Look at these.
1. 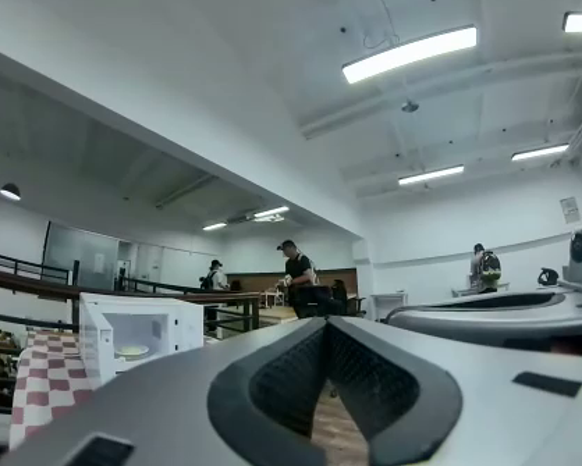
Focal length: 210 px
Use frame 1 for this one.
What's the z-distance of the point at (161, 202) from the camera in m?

5.85 metres.

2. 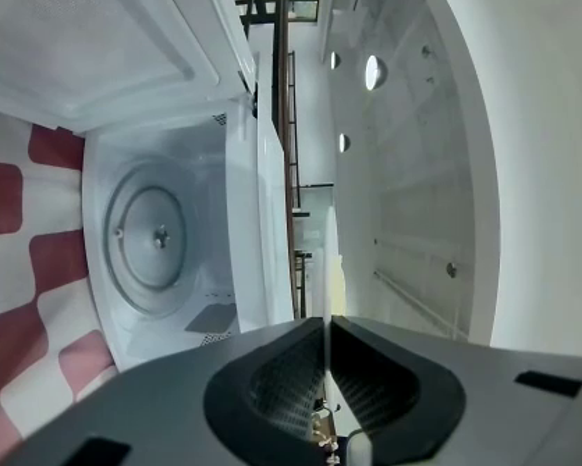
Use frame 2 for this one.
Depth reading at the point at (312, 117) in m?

6.37 metres or so.

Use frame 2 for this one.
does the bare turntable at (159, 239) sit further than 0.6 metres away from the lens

No.

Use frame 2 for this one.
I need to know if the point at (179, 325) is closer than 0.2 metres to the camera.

No.

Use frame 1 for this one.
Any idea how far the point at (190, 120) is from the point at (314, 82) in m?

They're about 1.78 metres apart.

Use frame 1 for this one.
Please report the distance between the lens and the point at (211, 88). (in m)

I'd estimate 1.84 metres.

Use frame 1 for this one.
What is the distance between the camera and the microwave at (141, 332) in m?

0.87 metres from the camera.

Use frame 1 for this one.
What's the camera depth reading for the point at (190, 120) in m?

The camera is 1.67 metres from the point at (190, 120).

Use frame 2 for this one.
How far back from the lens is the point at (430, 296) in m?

Maybe 3.59 metres.

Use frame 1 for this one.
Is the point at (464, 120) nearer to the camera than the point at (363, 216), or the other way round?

It looks like the point at (464, 120) is nearer.

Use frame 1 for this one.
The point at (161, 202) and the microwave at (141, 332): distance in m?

About 6.06 metres apart.

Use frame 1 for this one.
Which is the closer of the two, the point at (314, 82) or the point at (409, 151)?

The point at (314, 82).

